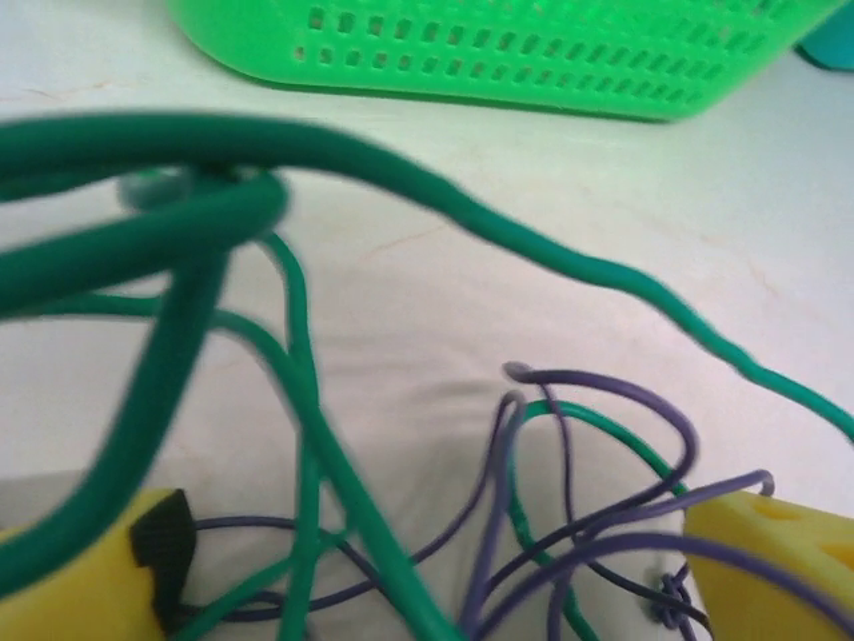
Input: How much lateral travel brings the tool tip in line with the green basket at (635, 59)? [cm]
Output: right by 6.0 cm
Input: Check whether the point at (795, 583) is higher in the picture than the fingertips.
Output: no
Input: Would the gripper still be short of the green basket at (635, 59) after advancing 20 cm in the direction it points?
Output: no
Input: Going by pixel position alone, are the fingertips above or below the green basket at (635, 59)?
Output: below
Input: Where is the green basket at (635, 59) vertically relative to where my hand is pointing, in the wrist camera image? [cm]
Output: up by 7.5 cm
